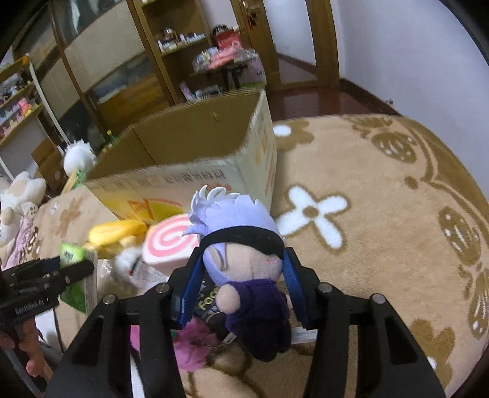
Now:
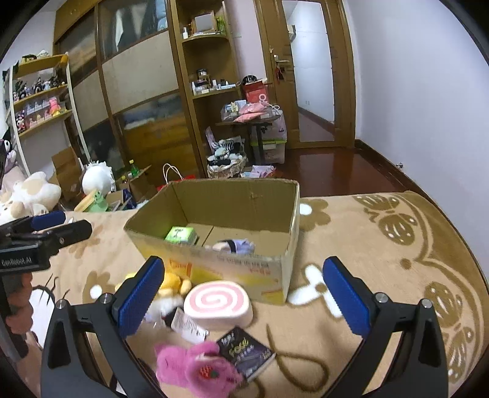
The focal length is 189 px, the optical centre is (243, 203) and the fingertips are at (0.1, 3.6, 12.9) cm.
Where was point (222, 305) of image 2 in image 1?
[181, 243]
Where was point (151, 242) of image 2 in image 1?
[105, 185]
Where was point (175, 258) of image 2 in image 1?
[131, 197]
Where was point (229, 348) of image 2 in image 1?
[199, 300]
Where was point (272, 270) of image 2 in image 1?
[230, 179]
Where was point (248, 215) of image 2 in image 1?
[217, 142]
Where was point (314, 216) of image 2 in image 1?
[294, 136]
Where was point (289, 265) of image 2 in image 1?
[262, 180]
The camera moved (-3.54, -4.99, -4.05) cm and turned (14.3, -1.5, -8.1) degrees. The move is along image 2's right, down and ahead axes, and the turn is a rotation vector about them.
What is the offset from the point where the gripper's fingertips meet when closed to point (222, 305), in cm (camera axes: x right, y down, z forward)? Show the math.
In image 1: (181, 243)
Lens distortion: large, but it has little effect on this depth
Without the rotation = (181, 243) rotated by (-14.3, 1.5, 8.1) degrees = (173, 285)
Parallax in x = 173 − 222 = -49 px
Pixels from centre = 173 − 243 = -70 px
Depth = (focal length × move right − pixels from centre × move ahead) ÷ parallax = (189 × (-3.54) − (-70) × (-4.05)) ÷ (-49) = (-669.06 − 283.5) ÷ (-49) = -952.56 ÷ (-49) = 19.4 cm
Right of the camera ≈ -2.5 cm
Down from the camera ≈ 11.8 cm
From the fingertips = (right, down, depth) − fingertips = (-2.5, 11.8, 19.4) − (0.1, 3.6, 12.9) = (-2.6, 8.2, 6.5) cm
Between the fingers? no
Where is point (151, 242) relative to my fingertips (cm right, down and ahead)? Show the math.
In image 1: (105, 185)
Lens distortion: too large to triangulate
Depth ≈ 22.9 cm
Right of the camera ≈ -12.4 cm
Down from the camera ≈ 5.2 cm
From the fingertips = (right, down, depth) − fingertips = (-12.4, 5.2, 22.9) − (0.1, 3.6, 12.9) = (-12.5, 1.6, 10.0) cm
Between the fingers? no
